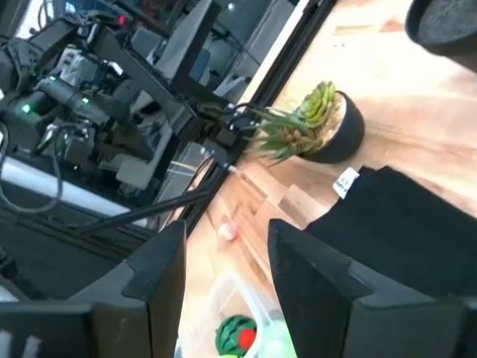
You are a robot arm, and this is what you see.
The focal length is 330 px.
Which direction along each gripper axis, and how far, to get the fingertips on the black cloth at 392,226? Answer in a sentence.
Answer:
The fingertips will meet the black cloth at 392,226 after a gripper-frame move of 18.7 cm to the right, 11.1 cm down and 20.2 cm forward.
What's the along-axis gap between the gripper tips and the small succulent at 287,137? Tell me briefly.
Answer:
About 32.3 cm along the axis.
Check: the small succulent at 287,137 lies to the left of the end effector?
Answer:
Nope
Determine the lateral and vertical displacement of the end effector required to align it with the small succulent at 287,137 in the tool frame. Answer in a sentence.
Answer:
Go 10.2 cm to the right and 4.7 cm down.
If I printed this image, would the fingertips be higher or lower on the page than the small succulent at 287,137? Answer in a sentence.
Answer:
The fingertips are lower in the image.
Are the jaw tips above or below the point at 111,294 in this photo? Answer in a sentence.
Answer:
The jaw tips appear above the point at 111,294 in the photo.
